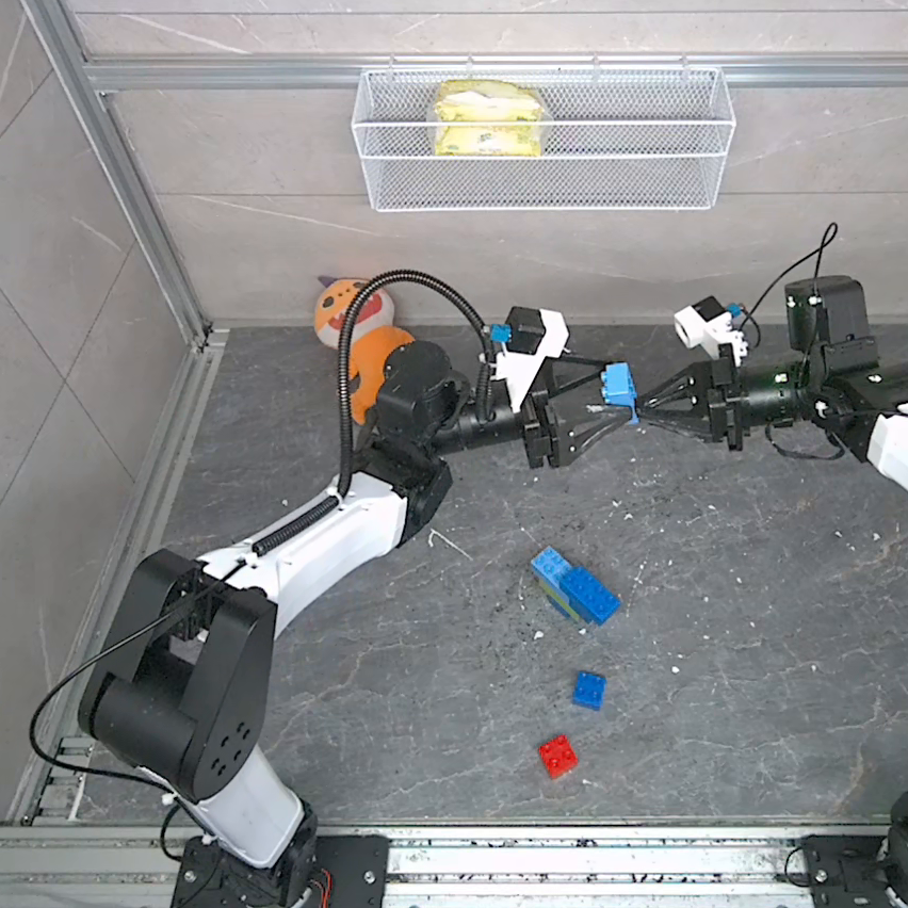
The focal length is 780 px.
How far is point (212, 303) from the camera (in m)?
1.229
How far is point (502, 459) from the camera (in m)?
1.066
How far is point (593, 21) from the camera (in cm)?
90.0
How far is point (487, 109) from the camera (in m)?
0.897
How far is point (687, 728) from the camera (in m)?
0.848
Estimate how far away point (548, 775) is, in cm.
81.3
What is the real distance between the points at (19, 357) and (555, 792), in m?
0.746
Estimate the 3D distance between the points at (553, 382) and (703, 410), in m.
0.147
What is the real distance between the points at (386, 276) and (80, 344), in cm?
56.4
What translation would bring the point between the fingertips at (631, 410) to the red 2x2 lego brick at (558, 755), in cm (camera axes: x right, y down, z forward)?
-6.7, 36.2, 6.2
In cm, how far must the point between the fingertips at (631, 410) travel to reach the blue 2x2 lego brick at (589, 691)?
32.7
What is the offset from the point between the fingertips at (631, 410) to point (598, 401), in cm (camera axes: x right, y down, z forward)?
-3.6, -1.0, -4.6
